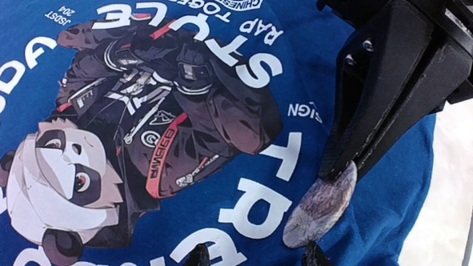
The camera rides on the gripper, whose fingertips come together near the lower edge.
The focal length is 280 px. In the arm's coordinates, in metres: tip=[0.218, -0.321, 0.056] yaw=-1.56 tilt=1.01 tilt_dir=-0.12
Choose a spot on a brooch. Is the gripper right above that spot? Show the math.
Brooch: at (320, 202)
Where the gripper would land: (240, 258)
Offset right in the picture ≈ 0.027 m
Offset up in the picture ≈ 0.020 m
Picture right, in the arm's axes = (cos(yaw), sin(yaw)) = (cos(-1.56), sin(-1.56)) = (0.011, -1.000)
Picture up, in the arm's axes = (-sin(yaw), cos(yaw)) = (1.000, 0.011)
Move = offset right * picture right + offset up * picture up = 0.027 * (0.011, -1.000) + 0.020 * (1.000, 0.011) = (0.020, -0.027) m
Target = tip + move = (0.218, -0.321) + (0.020, -0.027) = (0.238, -0.348) m
Length of the move = sqrt(0.020^2 + (-0.027)^2) = 0.034 m
Lined up (within 0.02 m)? 0.034 >= 0.02, so no
